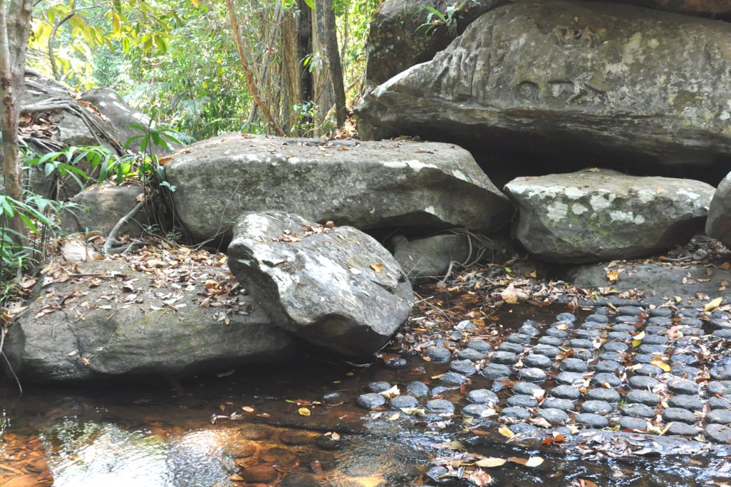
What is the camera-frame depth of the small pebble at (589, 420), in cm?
332.2
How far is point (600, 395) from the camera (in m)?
3.623
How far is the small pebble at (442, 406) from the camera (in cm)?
357.4
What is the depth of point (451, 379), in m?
3.967
